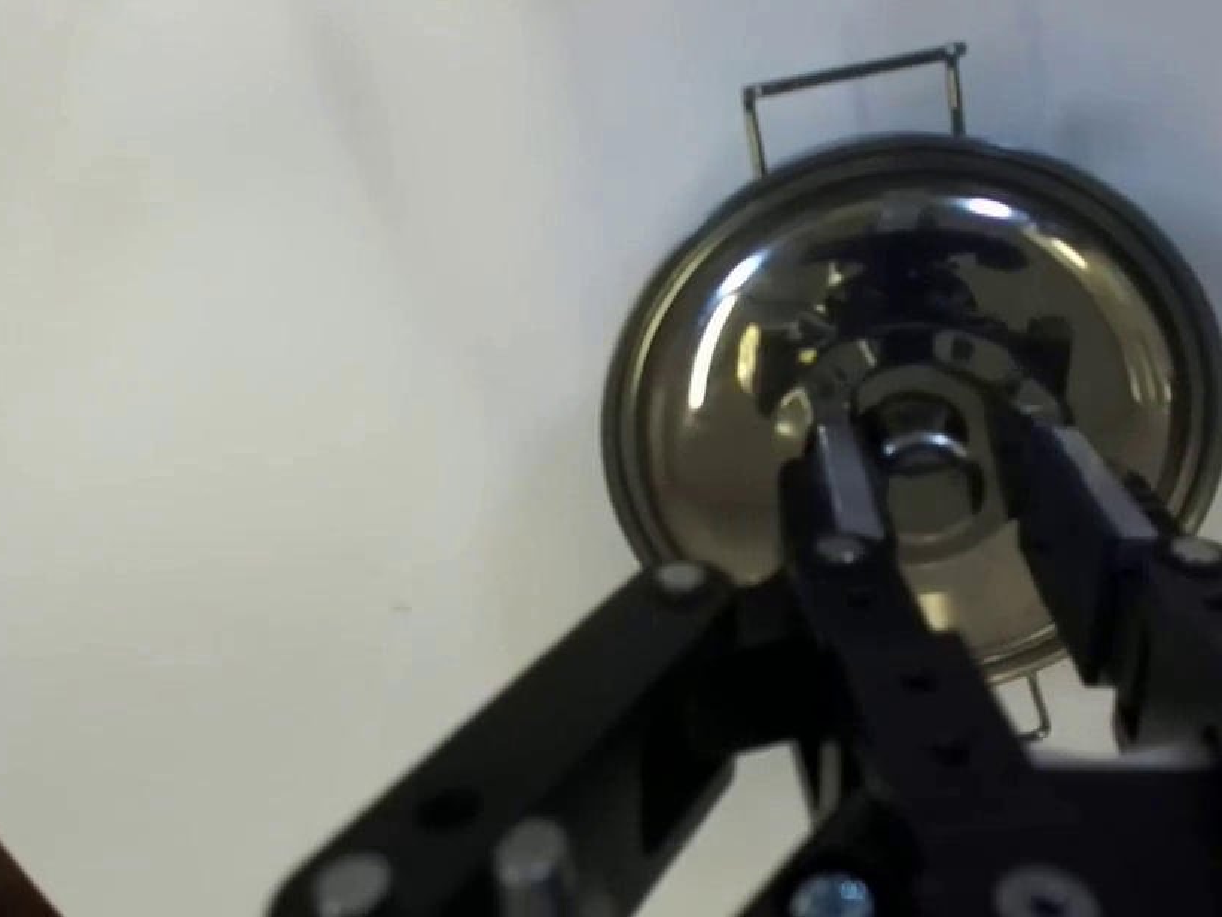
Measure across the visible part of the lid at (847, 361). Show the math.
Real size: about 10.0 cm
Opposite edges: (643, 293), (1215, 483)
Size in the image = sqrt((1215 - 643)^2 + (483 - 293)^2) = 603 px
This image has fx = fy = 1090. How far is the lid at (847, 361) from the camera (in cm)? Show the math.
Distance from the camera = focal length * real size / size in the image = 1090 * 10.0 / 603 = 18.1 cm
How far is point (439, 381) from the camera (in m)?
0.22
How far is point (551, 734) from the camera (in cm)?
9.8
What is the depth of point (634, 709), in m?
0.10
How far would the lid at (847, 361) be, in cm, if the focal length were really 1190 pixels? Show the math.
Distance from the camera = focal length * real size / size in the image = 1190 * 10.0 / 603 = 19.7 cm
